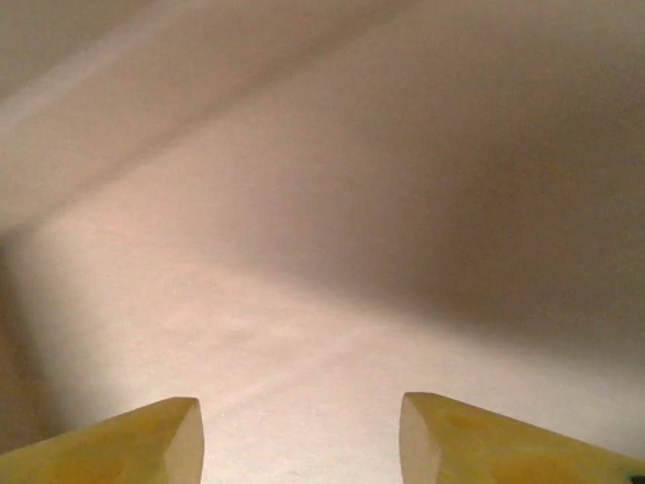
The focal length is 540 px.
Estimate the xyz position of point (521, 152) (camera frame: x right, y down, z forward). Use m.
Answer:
(0.059, -0.027, 0.163)

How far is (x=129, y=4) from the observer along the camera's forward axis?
0.619ft

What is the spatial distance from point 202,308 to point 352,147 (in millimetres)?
72

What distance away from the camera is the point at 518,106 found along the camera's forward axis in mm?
164

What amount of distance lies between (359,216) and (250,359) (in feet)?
0.19

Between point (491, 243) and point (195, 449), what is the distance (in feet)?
0.35

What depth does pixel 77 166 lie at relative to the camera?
0.18 metres

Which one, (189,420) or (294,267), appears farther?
(294,267)

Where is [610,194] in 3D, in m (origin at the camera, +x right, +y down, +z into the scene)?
(0.083, -0.014, 0.158)

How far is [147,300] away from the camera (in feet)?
0.59

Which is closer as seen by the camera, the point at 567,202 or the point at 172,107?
the point at 567,202

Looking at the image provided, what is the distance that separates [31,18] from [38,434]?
0.506 feet

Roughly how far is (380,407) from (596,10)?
0.14 m

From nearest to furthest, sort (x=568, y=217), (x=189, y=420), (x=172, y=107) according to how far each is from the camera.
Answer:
1. (x=189, y=420)
2. (x=568, y=217)
3. (x=172, y=107)

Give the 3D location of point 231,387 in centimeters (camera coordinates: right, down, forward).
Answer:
(-3.0, 4.7, 17.2)

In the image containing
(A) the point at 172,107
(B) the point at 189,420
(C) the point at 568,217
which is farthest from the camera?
(A) the point at 172,107

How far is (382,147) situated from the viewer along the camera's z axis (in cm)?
17.0

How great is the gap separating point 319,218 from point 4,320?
121 millimetres

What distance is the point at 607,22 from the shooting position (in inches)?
6.36

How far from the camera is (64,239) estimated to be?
0.19 meters

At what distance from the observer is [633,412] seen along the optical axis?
153 millimetres

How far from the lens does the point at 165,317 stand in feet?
0.58
